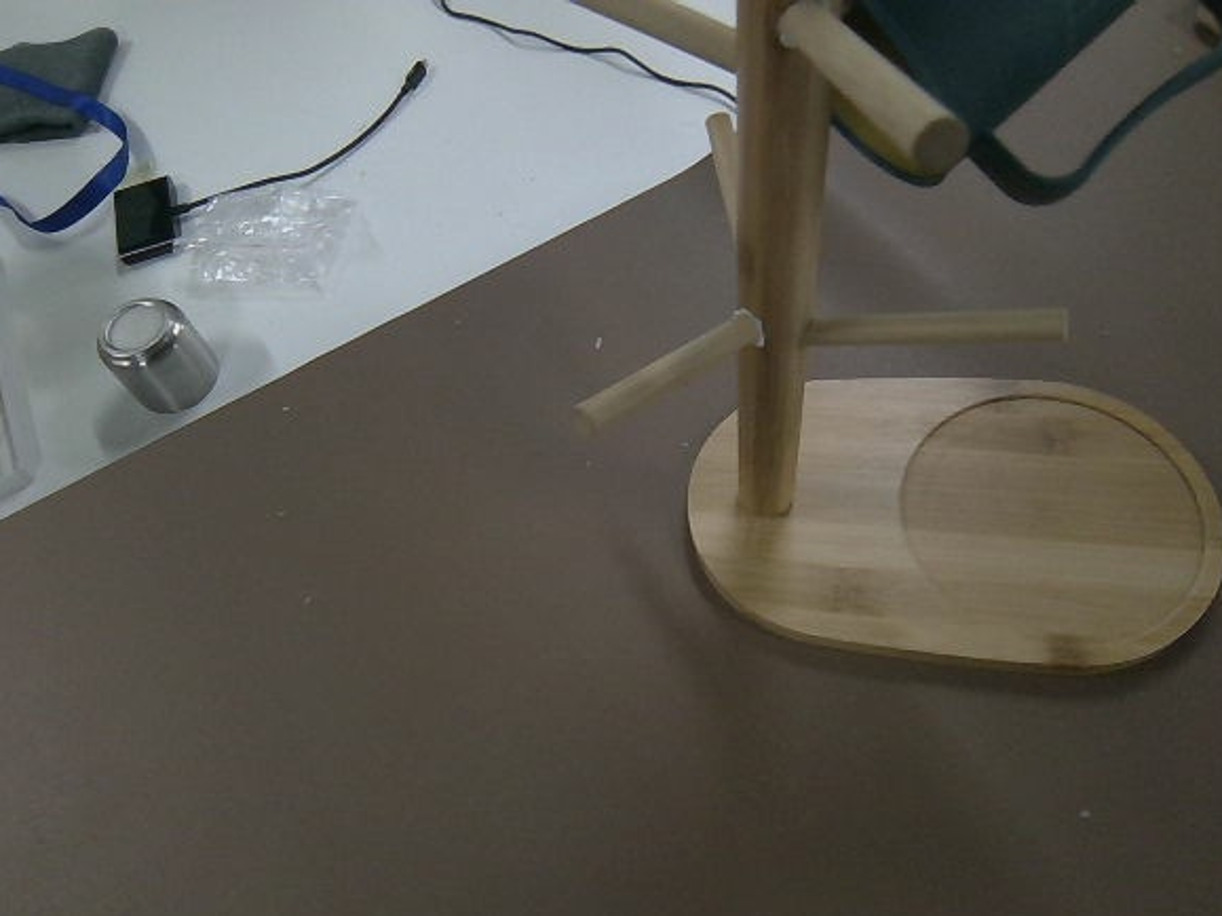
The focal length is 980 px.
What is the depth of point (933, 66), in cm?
23.3
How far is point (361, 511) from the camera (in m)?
0.462
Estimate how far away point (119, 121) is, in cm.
77.9
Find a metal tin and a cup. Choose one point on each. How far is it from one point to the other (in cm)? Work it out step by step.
Metal tin: at (157, 353), depth ≈ 59.6 cm
Cup: at (984, 64), depth ≈ 23.6 cm
Gap across the image ≈ 36.3 cm
Depth gap = 59.6 - 23.6 = 36.0 cm
Distance = √(gap across the image² + depth gap²) = √(36.3² + 36.0²) = 51.1 cm
